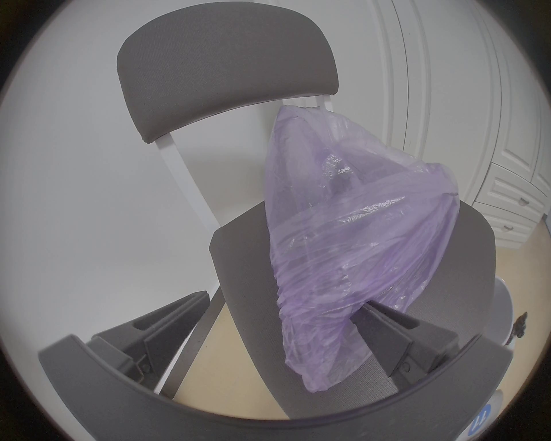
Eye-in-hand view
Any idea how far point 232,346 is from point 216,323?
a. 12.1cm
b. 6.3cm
a
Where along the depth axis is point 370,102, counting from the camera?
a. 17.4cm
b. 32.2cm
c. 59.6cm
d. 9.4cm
b
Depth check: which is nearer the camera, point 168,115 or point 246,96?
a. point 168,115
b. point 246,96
a
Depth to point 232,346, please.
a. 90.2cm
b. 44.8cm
b
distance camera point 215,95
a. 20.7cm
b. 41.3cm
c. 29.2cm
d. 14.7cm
d
